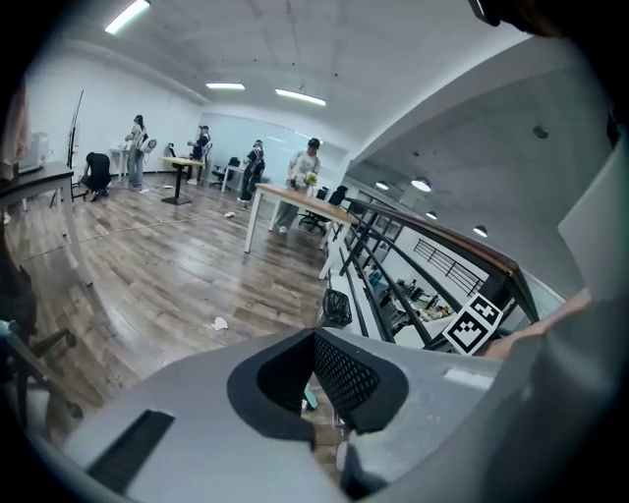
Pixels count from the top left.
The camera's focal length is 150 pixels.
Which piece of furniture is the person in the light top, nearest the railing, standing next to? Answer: A wooden-topped table with white legs
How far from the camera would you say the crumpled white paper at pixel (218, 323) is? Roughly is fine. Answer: 80 cm
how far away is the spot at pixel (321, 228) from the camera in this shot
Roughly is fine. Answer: 366 cm
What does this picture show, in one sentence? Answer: It shows a gripper's view of a large room where several people are standing or crouching near tables on a wood-look floor.
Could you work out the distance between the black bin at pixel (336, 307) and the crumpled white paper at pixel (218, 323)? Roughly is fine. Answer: 81 cm
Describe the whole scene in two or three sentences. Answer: A wide fisheye view shows a bright room with a wood-look floor, white walls and long ceiling lights, with several people spread out around tables. A dark metal railing runs along the right side, with a lower area visible beyond it. The gripper's grey body and black jaws fill the bottom of the view.
